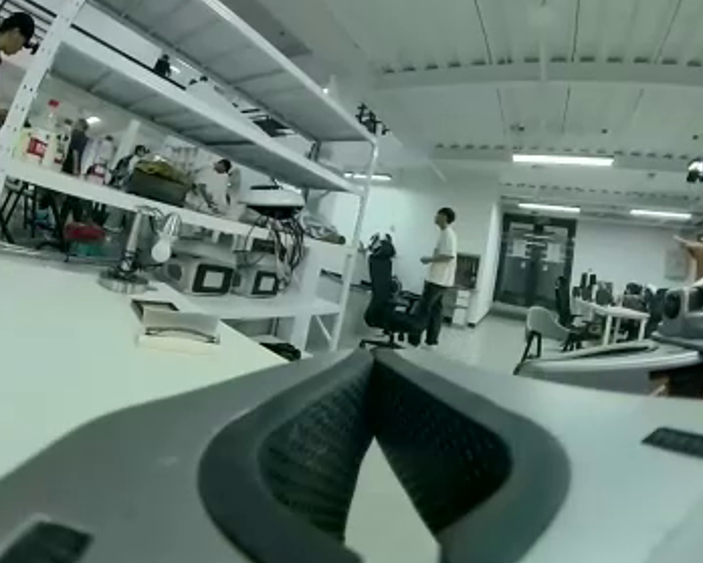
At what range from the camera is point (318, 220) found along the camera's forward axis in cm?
190.2

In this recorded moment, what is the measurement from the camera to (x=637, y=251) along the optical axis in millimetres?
4073

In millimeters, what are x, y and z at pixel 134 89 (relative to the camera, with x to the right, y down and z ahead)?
(-875, -688, 889)

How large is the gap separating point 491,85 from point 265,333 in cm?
286.8

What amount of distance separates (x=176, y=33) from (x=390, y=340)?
2.960 m

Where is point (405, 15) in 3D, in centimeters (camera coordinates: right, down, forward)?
(41.3, -202.8, 173.3)

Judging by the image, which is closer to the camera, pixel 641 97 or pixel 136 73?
pixel 136 73

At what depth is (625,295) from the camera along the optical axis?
420.7cm

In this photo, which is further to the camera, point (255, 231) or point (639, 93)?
point (639, 93)

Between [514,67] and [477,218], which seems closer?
[514,67]

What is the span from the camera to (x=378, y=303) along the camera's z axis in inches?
116.25

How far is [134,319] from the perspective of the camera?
63.1 cm

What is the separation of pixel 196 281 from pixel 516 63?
2911mm

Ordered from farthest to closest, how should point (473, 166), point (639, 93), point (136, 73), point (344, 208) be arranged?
point (344, 208) → point (473, 166) → point (639, 93) → point (136, 73)

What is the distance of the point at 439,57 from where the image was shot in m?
2.186

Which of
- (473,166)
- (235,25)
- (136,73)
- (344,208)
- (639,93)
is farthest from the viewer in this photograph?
(344,208)

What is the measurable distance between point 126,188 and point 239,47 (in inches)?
33.08

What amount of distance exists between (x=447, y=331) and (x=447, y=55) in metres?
3.655

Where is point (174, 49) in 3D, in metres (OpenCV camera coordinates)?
(-0.975, -1.156, 1.170)

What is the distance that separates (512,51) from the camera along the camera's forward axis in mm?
1857

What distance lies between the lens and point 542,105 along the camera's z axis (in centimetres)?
252.6

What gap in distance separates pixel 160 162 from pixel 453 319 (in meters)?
4.592

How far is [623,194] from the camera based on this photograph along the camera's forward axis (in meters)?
3.978
